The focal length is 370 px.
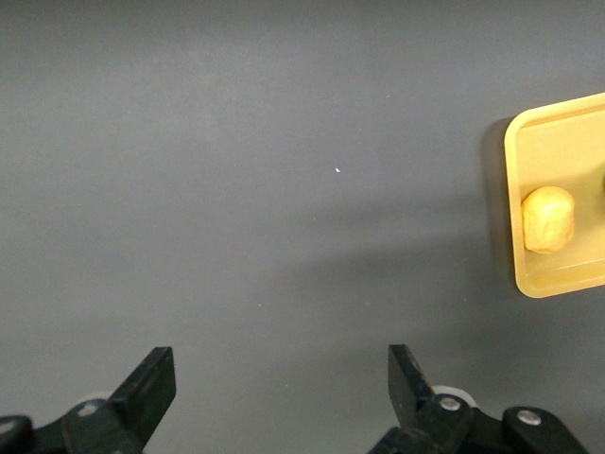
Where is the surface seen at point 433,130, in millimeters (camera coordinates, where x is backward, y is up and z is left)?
(-485, 134, -170)

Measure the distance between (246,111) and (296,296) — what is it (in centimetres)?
26.6

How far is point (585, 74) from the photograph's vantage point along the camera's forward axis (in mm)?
474

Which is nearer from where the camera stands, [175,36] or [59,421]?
[59,421]

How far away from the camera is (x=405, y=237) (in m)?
0.520

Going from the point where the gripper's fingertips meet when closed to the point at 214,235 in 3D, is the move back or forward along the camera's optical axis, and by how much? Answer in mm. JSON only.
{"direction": "forward", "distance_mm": 346}

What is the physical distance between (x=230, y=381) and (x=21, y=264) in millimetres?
344

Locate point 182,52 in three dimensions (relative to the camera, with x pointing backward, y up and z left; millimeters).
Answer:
(-454, 223, 153)

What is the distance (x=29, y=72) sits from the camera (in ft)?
1.491

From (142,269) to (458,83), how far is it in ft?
1.635

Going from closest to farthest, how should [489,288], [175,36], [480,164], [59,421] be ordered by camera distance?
[59,421] < [175,36] < [480,164] < [489,288]

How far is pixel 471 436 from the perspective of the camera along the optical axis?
0.322 ft

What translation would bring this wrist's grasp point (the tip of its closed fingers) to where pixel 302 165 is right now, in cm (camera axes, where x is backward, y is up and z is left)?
(-32.8, 14.9, -0.7)

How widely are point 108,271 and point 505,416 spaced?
53.8 centimetres

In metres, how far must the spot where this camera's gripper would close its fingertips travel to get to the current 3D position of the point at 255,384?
0.447

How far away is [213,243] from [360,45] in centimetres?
32.4

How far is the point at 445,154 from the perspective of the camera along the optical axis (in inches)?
19.44

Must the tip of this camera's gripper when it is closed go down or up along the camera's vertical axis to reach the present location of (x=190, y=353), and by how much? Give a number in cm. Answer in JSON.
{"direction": "down", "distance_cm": 12.3}

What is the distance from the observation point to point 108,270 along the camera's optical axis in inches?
20.41

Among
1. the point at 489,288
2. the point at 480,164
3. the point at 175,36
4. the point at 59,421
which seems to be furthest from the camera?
the point at 489,288

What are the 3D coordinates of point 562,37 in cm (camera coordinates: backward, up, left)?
(-46.3, 24.6, -32.7)

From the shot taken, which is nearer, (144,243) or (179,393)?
(144,243)

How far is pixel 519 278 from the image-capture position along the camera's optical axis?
0.514 metres

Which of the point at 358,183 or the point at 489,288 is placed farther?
the point at 489,288

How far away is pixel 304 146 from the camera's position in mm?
486

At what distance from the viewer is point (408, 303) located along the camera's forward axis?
21.41 inches

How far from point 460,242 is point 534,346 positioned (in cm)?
21.7
